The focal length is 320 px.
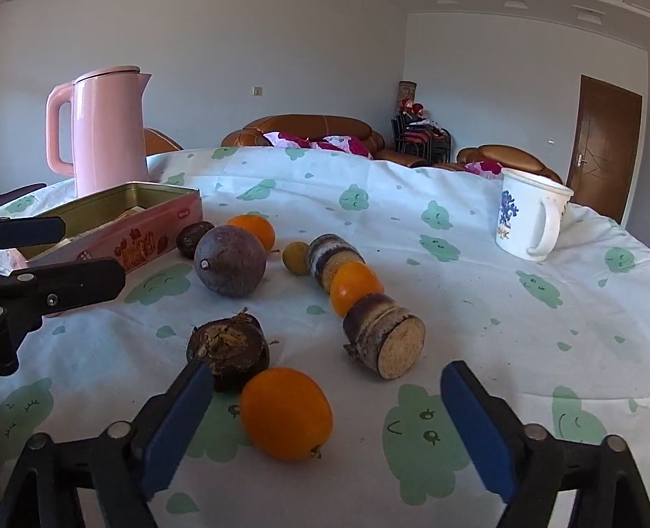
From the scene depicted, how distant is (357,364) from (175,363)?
102 mm

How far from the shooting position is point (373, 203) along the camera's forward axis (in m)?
0.453

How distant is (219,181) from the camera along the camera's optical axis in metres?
0.492

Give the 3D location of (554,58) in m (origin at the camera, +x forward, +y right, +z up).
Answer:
(2.601, 2.840, 2.600)

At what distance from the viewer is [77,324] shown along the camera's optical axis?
0.173 metres

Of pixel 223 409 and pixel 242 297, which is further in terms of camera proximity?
pixel 242 297

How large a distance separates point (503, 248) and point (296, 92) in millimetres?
3260

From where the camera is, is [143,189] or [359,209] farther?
[359,209]

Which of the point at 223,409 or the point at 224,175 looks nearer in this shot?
the point at 223,409

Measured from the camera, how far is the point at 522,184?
0.303m

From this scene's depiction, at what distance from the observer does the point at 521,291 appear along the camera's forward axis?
25.6 centimetres

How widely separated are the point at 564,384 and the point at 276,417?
0.177 metres

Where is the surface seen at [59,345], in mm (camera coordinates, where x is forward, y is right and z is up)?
(151, -174, -51)

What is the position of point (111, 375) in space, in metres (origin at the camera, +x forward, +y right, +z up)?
(0.141, -0.118, -0.061)

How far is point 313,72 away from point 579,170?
11.117 ft

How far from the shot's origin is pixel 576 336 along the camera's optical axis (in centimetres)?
19.5

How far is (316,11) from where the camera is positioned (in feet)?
8.984

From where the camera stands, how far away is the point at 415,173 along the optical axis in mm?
465

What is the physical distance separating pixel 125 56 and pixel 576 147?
4745 mm

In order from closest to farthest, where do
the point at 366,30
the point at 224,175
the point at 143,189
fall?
the point at 143,189, the point at 224,175, the point at 366,30

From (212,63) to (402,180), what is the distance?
2682 mm

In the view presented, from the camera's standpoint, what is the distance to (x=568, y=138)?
2869 mm

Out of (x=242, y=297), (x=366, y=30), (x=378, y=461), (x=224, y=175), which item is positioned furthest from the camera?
(x=366, y=30)
